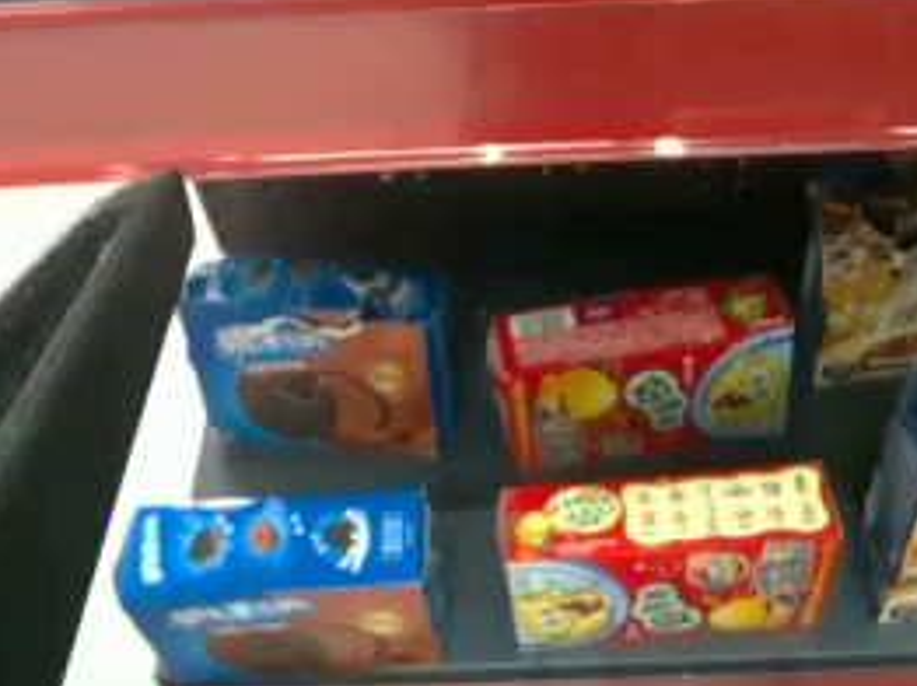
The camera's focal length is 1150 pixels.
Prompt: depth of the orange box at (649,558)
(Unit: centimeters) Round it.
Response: 51 cm

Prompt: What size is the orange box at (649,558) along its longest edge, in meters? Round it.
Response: 0.15 m

